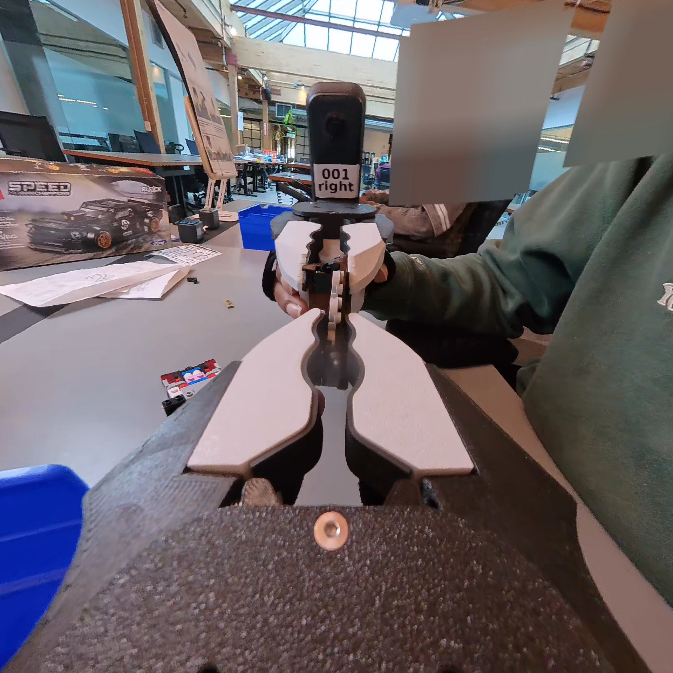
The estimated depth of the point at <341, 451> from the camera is 23.1 centimeters.
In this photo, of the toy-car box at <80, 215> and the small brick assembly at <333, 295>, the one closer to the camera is the small brick assembly.
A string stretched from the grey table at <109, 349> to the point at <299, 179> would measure 302.1 centimeters.
